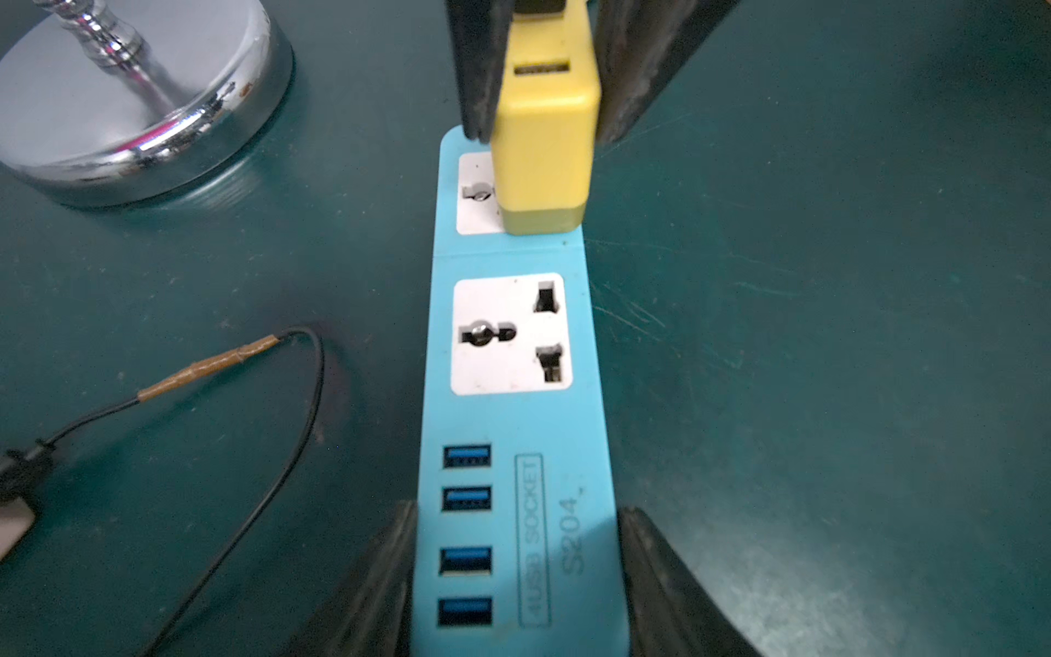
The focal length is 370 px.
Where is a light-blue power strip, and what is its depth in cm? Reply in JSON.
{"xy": [516, 576], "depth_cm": 7.3}
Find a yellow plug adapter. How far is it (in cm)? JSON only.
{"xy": [542, 144], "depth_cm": 8.0}
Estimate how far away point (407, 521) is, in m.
0.084
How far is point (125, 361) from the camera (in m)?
0.142
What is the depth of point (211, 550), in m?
0.115
